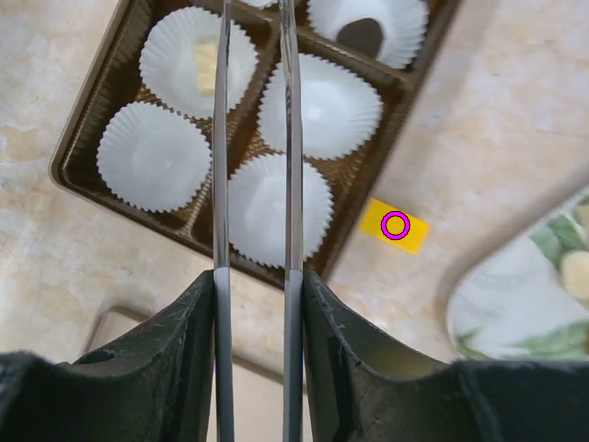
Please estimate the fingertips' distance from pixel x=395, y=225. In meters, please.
0.16 m

